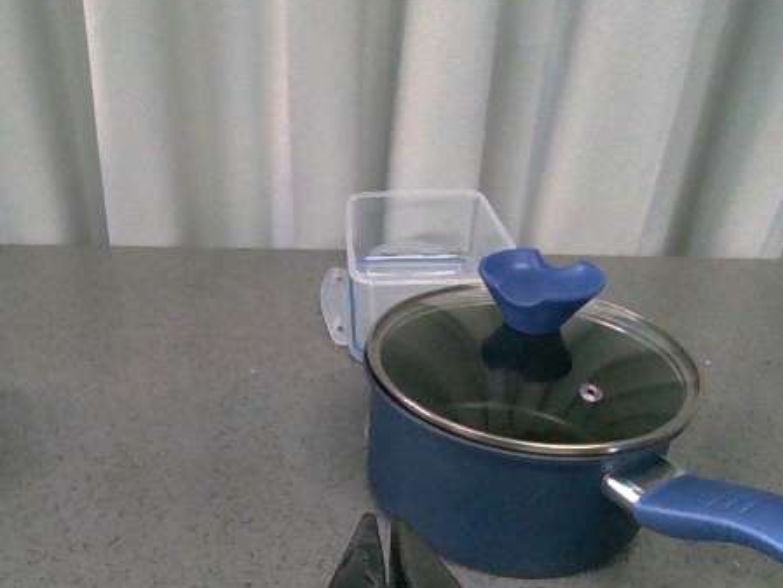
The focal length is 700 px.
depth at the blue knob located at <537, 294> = 34 centimeters
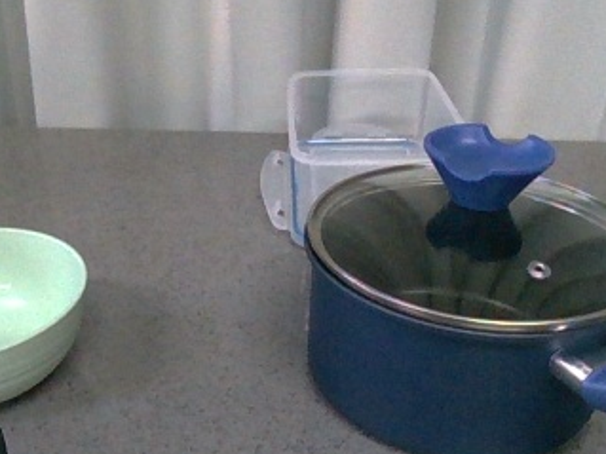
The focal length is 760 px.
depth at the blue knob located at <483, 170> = 35 centimeters
